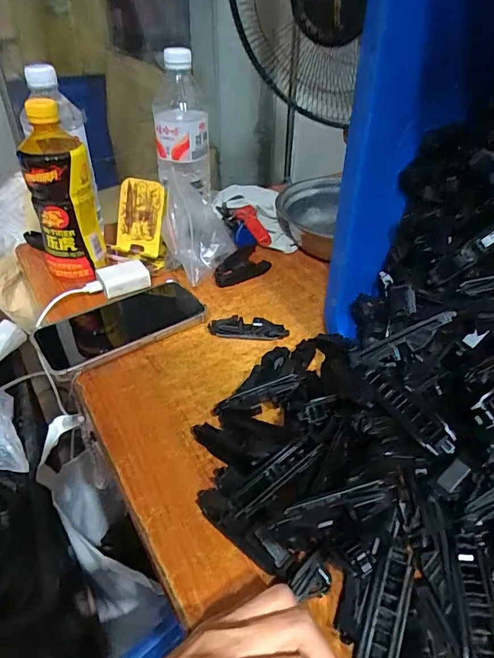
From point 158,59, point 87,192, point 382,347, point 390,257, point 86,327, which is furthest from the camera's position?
point 158,59

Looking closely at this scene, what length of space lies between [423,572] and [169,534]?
160 millimetres

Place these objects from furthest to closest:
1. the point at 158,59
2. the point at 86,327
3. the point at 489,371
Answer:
the point at 158,59, the point at 86,327, the point at 489,371

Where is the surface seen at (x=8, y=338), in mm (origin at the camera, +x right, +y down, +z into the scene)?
(-375, 15, 712)

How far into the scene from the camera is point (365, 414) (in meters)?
0.302

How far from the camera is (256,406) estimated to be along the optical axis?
0.372m

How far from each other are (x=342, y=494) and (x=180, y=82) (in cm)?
46.6

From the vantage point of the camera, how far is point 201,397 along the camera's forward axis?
15.82 inches

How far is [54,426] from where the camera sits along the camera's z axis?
0.587m

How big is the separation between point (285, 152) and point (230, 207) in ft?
3.120

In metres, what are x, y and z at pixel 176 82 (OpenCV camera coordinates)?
(-0.082, -0.285, 0.522)

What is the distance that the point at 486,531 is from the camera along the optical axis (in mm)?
272

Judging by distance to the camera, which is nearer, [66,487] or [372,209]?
[372,209]

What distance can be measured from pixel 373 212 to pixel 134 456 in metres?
0.282

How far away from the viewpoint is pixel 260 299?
0.519 meters

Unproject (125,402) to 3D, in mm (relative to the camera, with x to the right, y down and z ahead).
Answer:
(-106, 64, 393)

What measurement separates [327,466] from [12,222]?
0.806 meters

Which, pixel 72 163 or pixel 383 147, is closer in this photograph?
pixel 383 147

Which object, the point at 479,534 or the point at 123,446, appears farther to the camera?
the point at 123,446

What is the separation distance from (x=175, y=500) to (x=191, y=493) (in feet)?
0.038

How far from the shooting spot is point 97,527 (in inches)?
30.86

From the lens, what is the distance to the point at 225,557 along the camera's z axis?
29.2 centimetres

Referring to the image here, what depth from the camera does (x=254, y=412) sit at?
37.2cm
